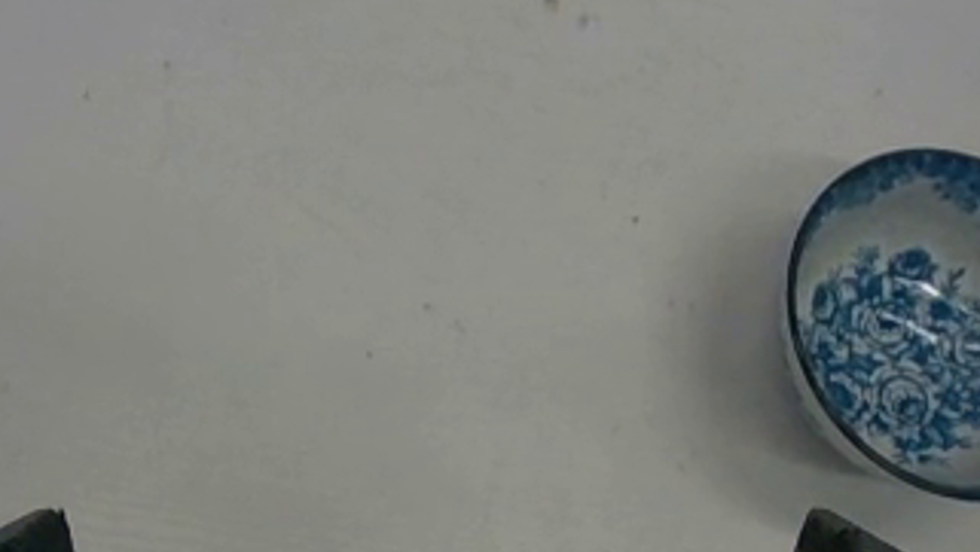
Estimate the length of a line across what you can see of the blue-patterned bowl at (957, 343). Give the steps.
Physical span ~ 11.4 cm
Edges: (955, 154), (955, 495)
Apparent span = 495 - 154 = 341 px
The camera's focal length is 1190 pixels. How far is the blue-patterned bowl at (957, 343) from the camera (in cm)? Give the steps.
Distance = focal length * physical span / apparent span = 1190 * 11.4 / 341 = 39.8 cm
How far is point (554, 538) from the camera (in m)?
0.387
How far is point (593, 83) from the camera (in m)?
0.437
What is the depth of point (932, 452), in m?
0.405
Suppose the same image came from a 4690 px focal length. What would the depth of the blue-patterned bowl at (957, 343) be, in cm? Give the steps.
Distance = focal length * physical span / apparent span = 4690 * 11.4 / 341 = 156.8 cm
